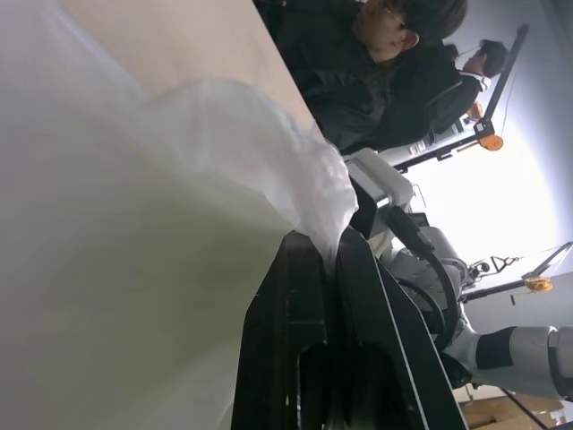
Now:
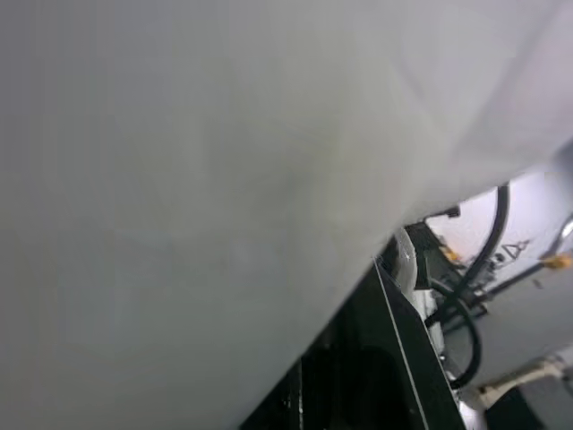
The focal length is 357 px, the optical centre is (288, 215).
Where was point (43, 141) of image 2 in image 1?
out of view
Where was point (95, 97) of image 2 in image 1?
out of view
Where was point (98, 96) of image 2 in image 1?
out of view
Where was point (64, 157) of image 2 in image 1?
out of view
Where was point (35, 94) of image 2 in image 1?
out of view
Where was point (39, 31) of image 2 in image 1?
out of view
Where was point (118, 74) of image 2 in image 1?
out of view
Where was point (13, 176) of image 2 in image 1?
out of view
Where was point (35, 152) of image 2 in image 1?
out of view
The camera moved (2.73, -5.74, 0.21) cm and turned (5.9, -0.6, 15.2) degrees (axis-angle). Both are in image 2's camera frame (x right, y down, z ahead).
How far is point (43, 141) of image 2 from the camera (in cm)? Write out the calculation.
In image 1: out of view, so can't triangulate
Estimated depth ≈ 9.0 cm
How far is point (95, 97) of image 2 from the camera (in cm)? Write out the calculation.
In image 1: out of view, so can't triangulate
Estimated depth ≈ 9.3 cm
